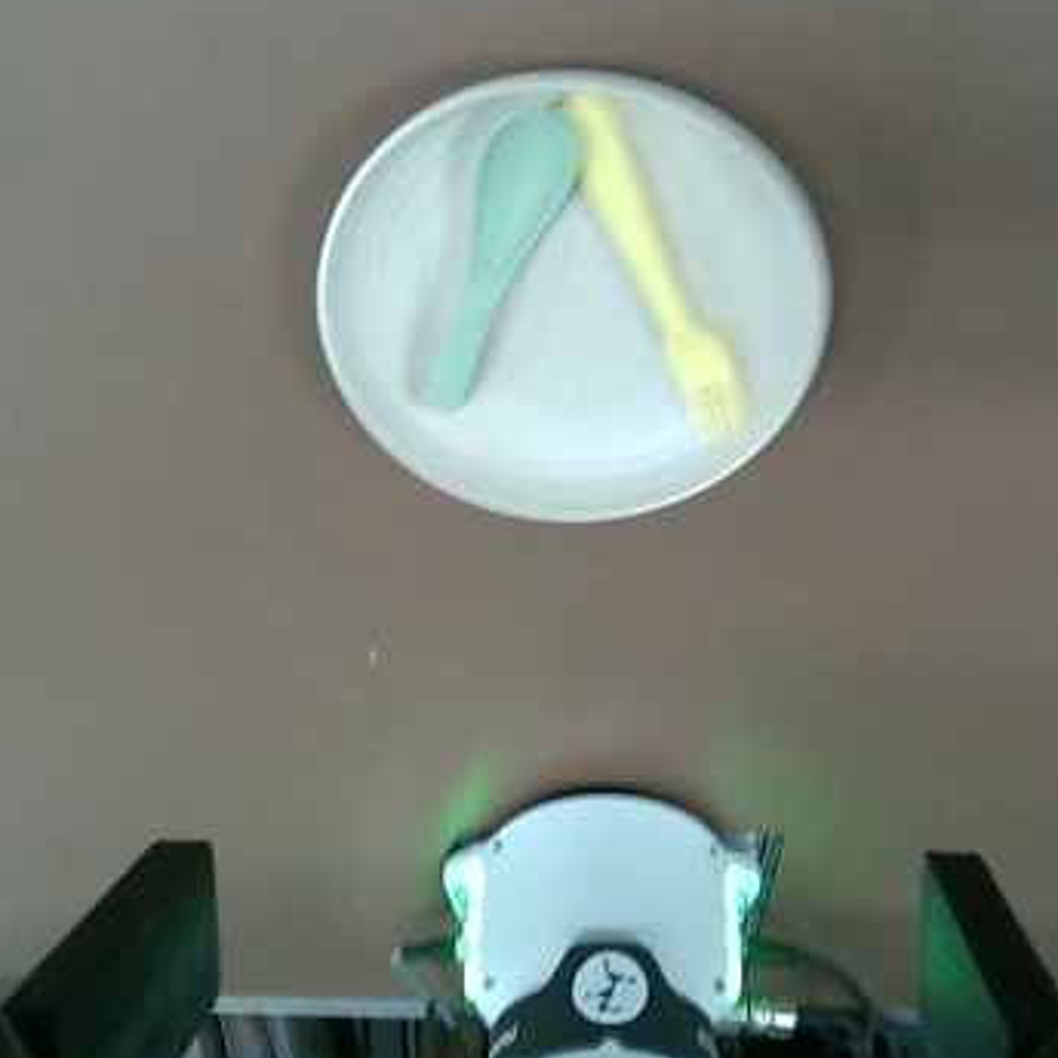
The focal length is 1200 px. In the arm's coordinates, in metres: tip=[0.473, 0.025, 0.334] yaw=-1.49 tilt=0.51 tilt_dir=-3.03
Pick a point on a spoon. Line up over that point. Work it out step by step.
Spoon: at (530, 164)
Spot straight below the gripper: (594, 129)
Offset right in the image ≈ -0.024 m
Offset up in the image ≈ -0.012 m
Image right, in the arm's axes = (cos(yaw), sin(yaw)) = (cos(-1.49), sin(-1.49)) = (0.081, -0.997)
Image up, in the arm's axes = (-sin(yaw), cos(yaw)) = (0.997, 0.081)
Move = offset right * image right + offset up * image up = -0.024 * (0.081, -0.997) + (-0.012) * (0.997, 0.081) = (-0.014, 0.023) m
New position = tip + move = (0.473, 0.025) + (-0.014, 0.023) = (0.459, 0.048) m
Distance to move = sqrt((-0.014)^2 + 0.023^2) = 0.027 m
Lined up already (within 0.02 m)? 0.027 >= 0.02, so no
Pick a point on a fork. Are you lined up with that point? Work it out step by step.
Fork: at (702, 361)
Spot straight below the gripper: (594, 129)
Offset right in the image ≈ 0.041 m
Offset up in the image ≈ -0.101 m
Image right, in the arm's axes = (cos(yaw), sin(yaw)) = (cos(-1.49), sin(-1.49)) = (0.081, -0.997)
Image up, in the arm's axes = (-sin(yaw), cos(yaw)) = (0.997, 0.081)
Move = offset right * image right + offset up * image up = 0.041 * (0.081, -0.997) + (-0.101) * (0.997, 0.081) = (-0.097, -0.049) m
New position = tip + move = (0.473, 0.025) + (-0.097, -0.049) = (0.376, -0.024) m
Distance to move = sqrt((-0.097)^2 + (-0.049)^2) = 0.109 m
Lined up (within 0.02 m)? 0.109 >= 0.02, so no
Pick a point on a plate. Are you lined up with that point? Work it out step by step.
Plate: at (570, 432)
Spot straight below the gripper: (594, 129)
Offset right in the image ≈ -0.016 m
Offset up in the image ≈ -0.138 m
Image right, in the arm's axes = (cos(yaw), sin(yaw)) = (cos(-1.49), sin(-1.49)) = (0.081, -0.997)
Image up, in the arm's axes = (-sin(yaw), cos(yaw)) = (0.997, 0.081)
Move = offset right * image right + offset up * image up = -0.016 * (0.081, -0.997) + (-0.138) * (0.997, 0.081) = (-0.139, 0.005) m
New position = tip + move = (0.473, 0.025) + (-0.139, 0.005) = (0.334, 0.030) m
Distance to move = sqrt((-0.139)^2 + 0.005^2) = 0.139 m
Lined up (within 0.02 m)? 0.139 >= 0.02, so no
